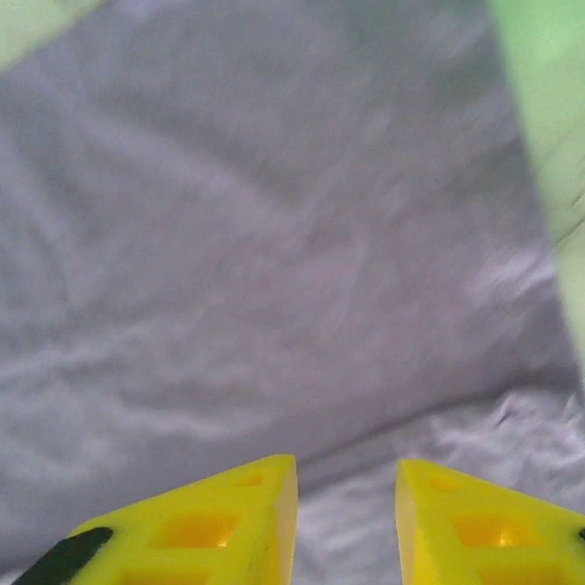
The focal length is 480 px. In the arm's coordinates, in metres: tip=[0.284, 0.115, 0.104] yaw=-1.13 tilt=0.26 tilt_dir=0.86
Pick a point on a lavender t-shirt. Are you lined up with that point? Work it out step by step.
Lavender t-shirt: pixel (321, 244)
Going straight down, the gripper lands at: (375, 343)
Gap right in the picture ≈ -0.020 m
Gap up in the picture ≈ 0.038 m
Picture right, in the arm's axes = (cos(yaw), sin(yaw)) = (cos(-1.13), sin(-1.13)) = (0.427, -0.904)
Picture up, in the arm's axes = (-sin(yaw), cos(yaw)) = (0.904, 0.427)
Move = gap right × picture right + gap up × picture up = -0.020 × (0.427, -0.904) + 0.038 × (0.904, 0.427) = (0.026, 0.034) m
Goal = tip + move = (0.284, 0.115) + (0.026, 0.034) = (0.310, 0.149) m
Distance to move = √(0.026² + 0.034²) = 0.043 m
Lined up (within 0.02 m)? 0.043 ≥ 0.02, so no
